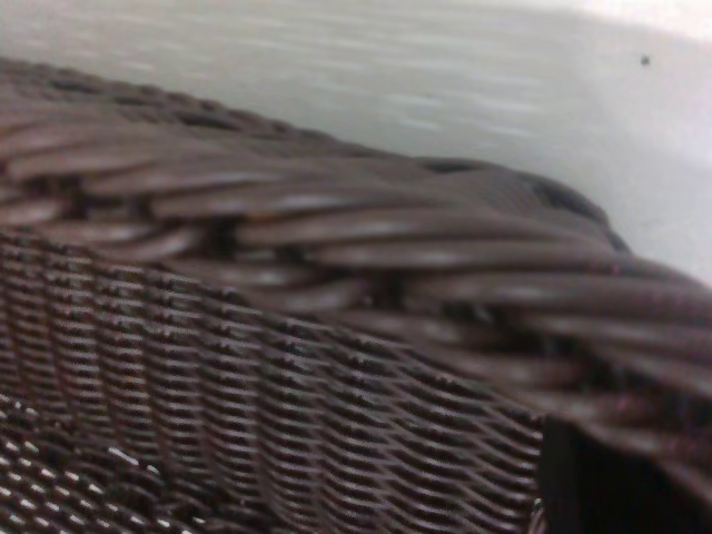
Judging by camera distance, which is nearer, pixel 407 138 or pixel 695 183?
pixel 695 183

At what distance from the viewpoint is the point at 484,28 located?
15.7 cm

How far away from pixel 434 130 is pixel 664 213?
0.058 meters

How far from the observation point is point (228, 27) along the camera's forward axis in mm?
188

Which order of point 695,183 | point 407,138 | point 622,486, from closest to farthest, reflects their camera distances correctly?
point 622,486 < point 695,183 < point 407,138

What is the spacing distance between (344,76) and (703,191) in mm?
91

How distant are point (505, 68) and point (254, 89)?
0.234ft

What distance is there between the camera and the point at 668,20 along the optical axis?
14.1 cm

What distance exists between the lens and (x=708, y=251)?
15.7 centimetres

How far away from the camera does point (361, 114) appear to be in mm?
180

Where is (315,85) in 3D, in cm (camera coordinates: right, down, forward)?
(-0.9, -5.1, 18.3)

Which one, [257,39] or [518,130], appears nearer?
[518,130]

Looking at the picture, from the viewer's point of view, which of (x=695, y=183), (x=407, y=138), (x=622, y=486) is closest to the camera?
(x=622, y=486)

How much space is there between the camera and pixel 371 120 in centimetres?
17.9

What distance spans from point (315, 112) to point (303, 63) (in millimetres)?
13

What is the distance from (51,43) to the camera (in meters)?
0.218

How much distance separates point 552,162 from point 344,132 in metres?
0.056

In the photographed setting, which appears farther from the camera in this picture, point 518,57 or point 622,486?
point 518,57

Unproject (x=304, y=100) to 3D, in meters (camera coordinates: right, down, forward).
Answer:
(-0.013, -0.047, 0.186)

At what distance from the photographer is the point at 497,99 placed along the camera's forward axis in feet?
0.532

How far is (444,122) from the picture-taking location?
0.170m

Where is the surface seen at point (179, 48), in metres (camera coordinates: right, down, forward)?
(-0.049, -0.065, 0.198)
